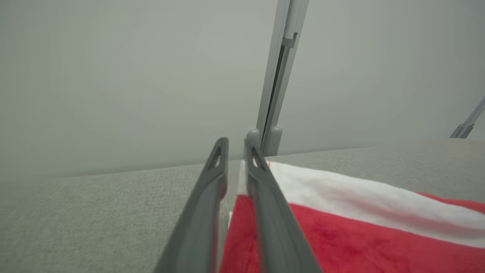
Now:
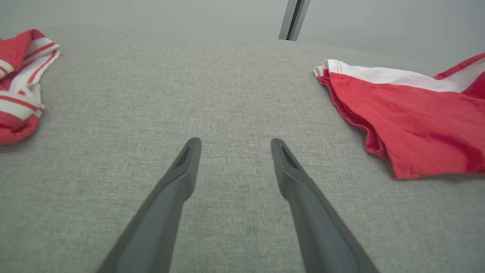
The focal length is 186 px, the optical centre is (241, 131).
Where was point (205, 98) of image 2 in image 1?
out of view
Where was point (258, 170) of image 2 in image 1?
out of view
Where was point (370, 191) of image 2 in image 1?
out of view
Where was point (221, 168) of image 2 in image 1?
out of view
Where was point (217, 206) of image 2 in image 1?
out of view
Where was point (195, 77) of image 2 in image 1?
out of view
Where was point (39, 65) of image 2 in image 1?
out of view
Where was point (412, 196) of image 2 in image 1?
out of view
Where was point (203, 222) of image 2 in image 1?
out of view
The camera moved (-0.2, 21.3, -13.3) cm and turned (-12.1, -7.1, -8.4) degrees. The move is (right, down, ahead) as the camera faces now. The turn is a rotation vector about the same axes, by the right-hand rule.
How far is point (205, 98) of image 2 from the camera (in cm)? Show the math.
In image 1: out of view, so can't triangulate
Estimated depth: about 18.9 cm
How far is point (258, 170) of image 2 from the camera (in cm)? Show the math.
In image 1: out of view, so can't triangulate
Estimated depth: about 14.2 cm
